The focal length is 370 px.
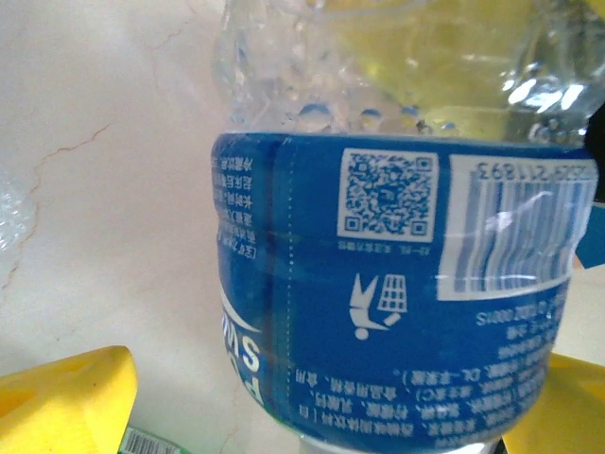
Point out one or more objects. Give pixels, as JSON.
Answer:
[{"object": "label", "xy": [378, 321]}]

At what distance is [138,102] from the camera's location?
0.332 m

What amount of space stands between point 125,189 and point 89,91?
0.093 metres

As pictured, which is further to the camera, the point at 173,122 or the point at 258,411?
the point at 173,122

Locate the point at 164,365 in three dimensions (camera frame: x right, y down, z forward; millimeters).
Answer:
(-96, 96, 256)

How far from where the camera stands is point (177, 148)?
0.337 m

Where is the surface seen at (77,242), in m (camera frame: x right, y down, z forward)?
(-0.156, 0.011, 0.255)

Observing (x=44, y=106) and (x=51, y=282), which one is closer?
(x=51, y=282)

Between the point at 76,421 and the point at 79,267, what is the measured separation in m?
0.207

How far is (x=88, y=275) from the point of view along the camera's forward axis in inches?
9.84

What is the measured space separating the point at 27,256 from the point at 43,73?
0.153 metres

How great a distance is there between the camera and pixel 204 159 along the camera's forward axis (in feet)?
1.153

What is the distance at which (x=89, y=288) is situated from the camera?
0.247m

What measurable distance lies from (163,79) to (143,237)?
0.169m

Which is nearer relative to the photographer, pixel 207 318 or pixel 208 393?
pixel 208 393

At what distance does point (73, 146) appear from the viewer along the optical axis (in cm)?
28.0

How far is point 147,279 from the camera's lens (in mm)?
274

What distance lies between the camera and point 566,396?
66 millimetres
